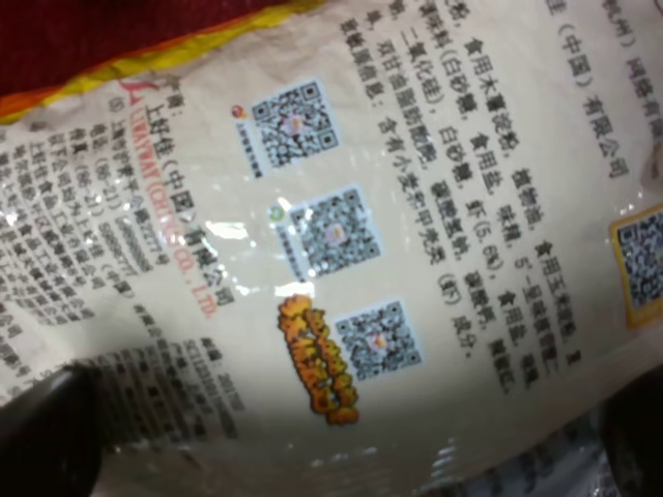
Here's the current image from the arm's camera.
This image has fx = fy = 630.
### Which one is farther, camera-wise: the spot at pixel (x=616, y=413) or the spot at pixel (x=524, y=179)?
The spot at pixel (x=616, y=413)

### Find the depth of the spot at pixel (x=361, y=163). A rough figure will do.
4 inches

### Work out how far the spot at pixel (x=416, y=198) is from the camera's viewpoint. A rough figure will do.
4 inches

